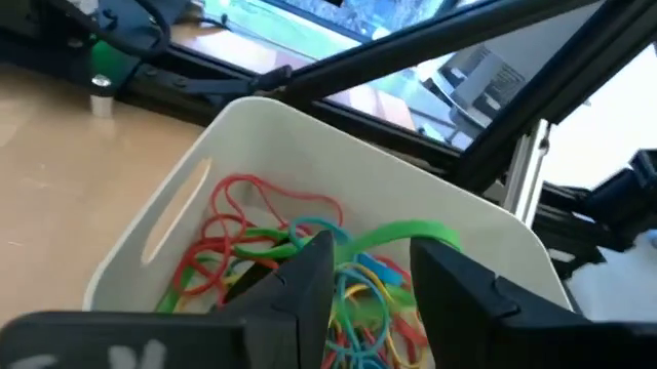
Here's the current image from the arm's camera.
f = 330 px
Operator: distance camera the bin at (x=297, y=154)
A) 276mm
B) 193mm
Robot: B
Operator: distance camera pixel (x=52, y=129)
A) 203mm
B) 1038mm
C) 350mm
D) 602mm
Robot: A
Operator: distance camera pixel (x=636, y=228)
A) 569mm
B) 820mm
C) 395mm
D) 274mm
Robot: C
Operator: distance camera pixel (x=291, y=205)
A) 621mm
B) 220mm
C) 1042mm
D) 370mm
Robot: B
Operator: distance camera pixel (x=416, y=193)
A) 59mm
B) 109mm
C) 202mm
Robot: C
